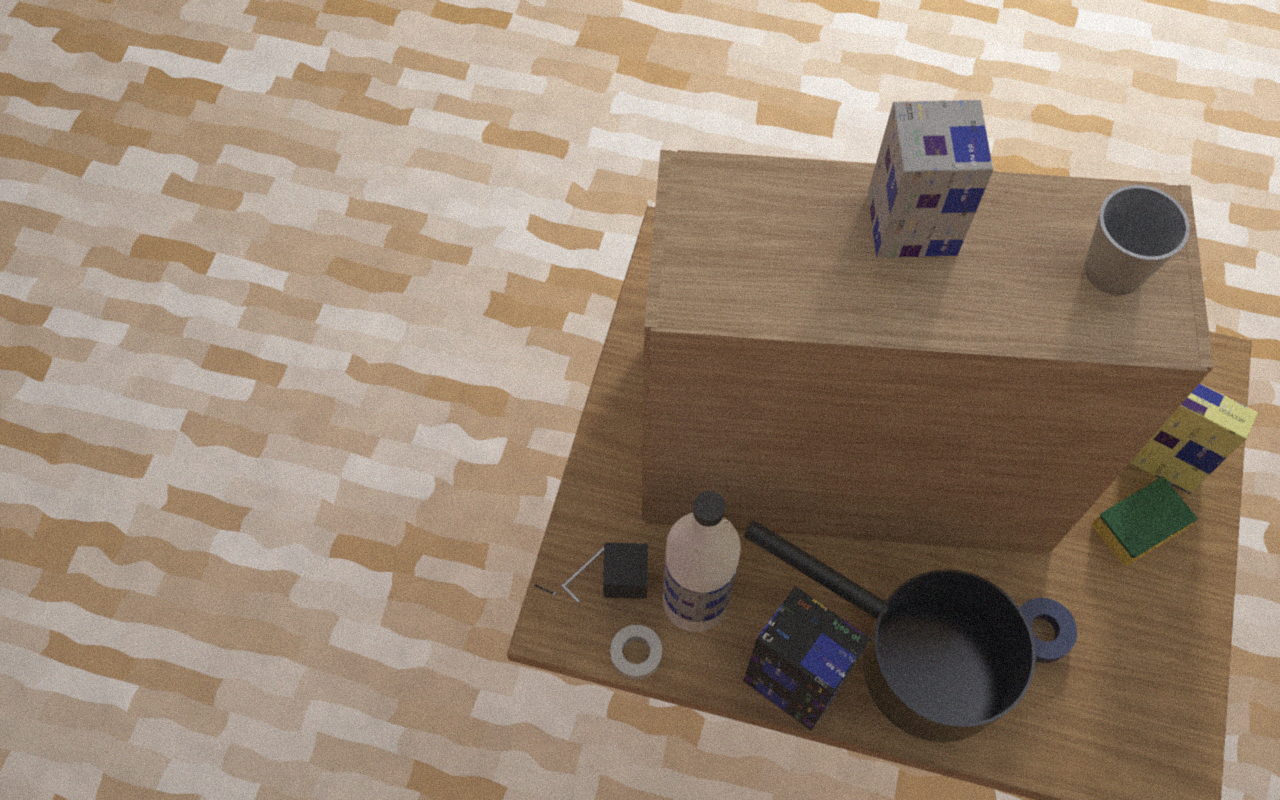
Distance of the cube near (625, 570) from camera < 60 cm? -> Nope.
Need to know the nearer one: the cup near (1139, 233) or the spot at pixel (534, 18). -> The cup near (1139, 233).
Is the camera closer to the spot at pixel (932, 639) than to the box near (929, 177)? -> Nope.
